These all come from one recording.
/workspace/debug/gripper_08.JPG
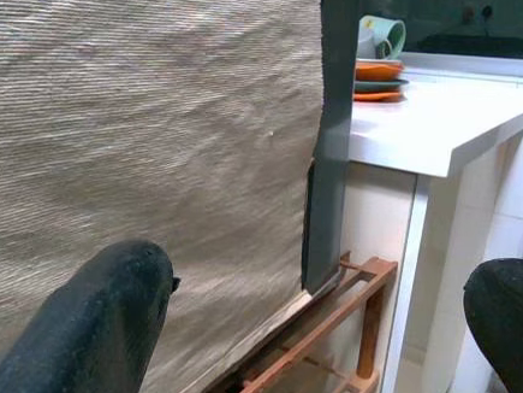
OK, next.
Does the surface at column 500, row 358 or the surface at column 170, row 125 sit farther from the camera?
surface at column 170, row 125
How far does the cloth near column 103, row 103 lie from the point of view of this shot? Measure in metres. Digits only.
0.236
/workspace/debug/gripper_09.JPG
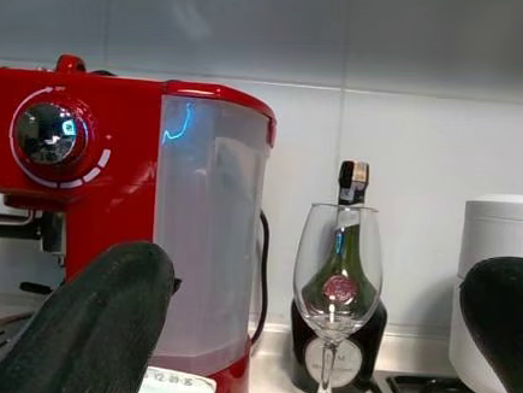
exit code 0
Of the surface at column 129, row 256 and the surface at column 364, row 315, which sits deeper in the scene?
surface at column 364, row 315
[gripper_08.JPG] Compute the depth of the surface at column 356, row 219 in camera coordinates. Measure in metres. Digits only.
0.638
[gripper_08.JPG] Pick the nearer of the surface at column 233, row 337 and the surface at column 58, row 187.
surface at column 58, row 187
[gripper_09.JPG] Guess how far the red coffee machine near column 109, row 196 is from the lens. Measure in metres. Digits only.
0.367
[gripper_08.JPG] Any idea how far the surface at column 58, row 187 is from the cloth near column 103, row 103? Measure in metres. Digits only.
0.045
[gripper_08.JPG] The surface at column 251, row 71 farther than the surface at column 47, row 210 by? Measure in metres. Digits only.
0.092
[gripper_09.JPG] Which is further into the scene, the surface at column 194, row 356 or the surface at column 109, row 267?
surface at column 194, row 356
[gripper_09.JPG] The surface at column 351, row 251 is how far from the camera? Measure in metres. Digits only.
0.412
